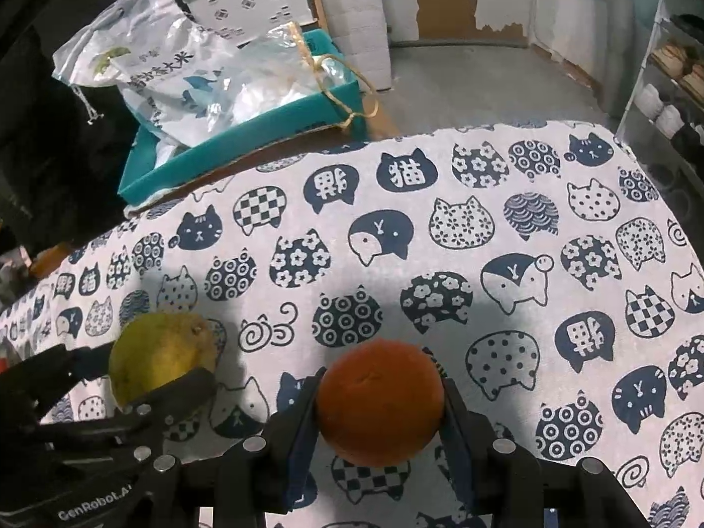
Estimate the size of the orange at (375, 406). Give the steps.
True size ≈ 4.4 cm
Opposite edges: (329, 444), (432, 361)
Size in the image = √((432 - 329)² + (444 - 361)²) = 132 px
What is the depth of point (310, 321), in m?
0.181
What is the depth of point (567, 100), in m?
0.818
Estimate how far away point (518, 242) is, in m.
0.176
